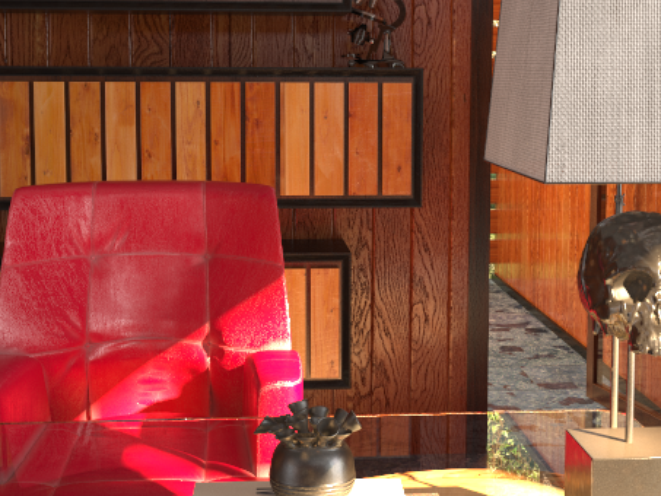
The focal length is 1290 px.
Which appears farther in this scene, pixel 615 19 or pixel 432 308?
pixel 432 308

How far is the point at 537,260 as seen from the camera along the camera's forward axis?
629 centimetres

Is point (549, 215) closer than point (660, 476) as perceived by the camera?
No

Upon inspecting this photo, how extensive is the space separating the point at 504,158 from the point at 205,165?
2162mm

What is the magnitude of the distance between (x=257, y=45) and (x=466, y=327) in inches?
42.0

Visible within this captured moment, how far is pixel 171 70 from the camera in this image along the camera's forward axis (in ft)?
11.5

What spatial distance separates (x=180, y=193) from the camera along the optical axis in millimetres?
2803

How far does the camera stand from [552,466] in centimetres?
186

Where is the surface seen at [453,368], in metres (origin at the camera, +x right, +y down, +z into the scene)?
(0.38, 0.37, 3.99)

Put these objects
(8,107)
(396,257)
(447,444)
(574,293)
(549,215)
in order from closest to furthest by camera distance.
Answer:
(447,444)
(8,107)
(396,257)
(574,293)
(549,215)

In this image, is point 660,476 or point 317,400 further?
point 317,400

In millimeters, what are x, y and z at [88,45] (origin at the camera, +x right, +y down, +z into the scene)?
(-706, -590, 3783)

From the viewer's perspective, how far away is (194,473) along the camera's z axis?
6.03 ft

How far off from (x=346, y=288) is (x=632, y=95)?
2.41 meters

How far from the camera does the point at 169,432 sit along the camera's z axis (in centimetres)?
204

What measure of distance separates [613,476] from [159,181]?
63.8 inches

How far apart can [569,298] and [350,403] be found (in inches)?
77.7

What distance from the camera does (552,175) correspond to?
49.2 inches

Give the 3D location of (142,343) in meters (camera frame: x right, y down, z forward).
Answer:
(-0.40, 0.20, 2.81)

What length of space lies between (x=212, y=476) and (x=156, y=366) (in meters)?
1.03

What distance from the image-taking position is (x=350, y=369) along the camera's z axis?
367cm

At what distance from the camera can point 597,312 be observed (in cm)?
141

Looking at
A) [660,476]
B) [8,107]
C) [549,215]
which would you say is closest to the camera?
[660,476]
